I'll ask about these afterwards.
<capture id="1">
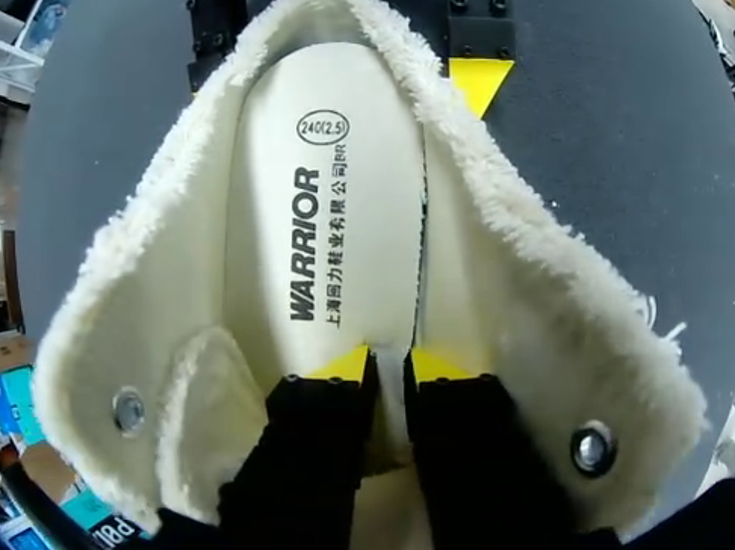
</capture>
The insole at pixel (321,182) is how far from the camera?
96 millimetres
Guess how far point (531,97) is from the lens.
100 millimetres
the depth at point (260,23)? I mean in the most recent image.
71 millimetres
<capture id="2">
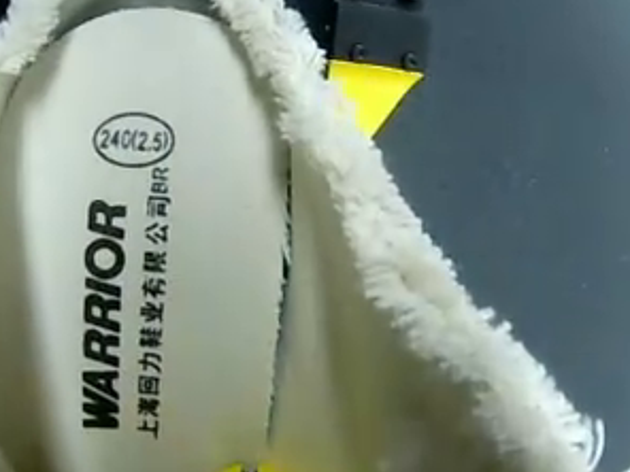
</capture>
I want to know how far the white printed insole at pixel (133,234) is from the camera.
88 millimetres
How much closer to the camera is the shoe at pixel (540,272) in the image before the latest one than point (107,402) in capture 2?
37 millimetres
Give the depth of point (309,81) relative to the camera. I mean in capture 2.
73 millimetres
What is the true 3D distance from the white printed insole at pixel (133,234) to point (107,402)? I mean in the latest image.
38 millimetres
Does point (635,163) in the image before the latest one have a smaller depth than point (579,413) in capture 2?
yes
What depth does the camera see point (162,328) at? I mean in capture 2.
91 millimetres
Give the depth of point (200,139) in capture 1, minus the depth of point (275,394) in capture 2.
-27 millimetres
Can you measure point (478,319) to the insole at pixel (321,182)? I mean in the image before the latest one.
62 millimetres
